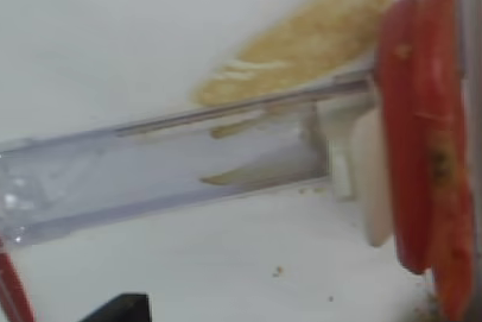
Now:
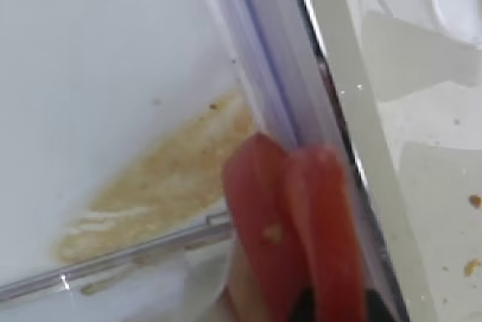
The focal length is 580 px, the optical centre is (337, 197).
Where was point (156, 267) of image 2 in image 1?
[280, 120]
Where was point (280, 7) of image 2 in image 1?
out of view
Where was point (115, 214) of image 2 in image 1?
[257, 65]
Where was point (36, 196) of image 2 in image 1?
[195, 39]
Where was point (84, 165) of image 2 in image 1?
[243, 15]
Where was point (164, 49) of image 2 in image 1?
out of view
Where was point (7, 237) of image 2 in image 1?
[161, 74]
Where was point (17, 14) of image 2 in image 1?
out of view
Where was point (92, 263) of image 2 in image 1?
[227, 109]
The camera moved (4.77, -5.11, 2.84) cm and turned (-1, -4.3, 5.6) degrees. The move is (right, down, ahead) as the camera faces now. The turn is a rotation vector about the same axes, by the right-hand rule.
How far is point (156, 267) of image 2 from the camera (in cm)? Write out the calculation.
In image 1: (280, 120)
Lens distortion: small
Corrected for the turn = (280, 120) rotated by (1, 4.3, -5.6) degrees = (316, 114)
Shift in x = 316 - 156 = 160 px
Pixels from centre = 316 - 337 = -21 px
Depth = (focal length * move right - pixels from centre * move ahead) / shift = (580 * 4.77 - (-21) * 2.84) / 160 = (2766.6 - (-59.64)) / 160 = 2826.24 / 160 = 17.7 cm
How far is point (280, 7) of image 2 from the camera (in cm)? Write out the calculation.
In image 1: out of view, so can't triangulate
Depth: about 14.5 cm
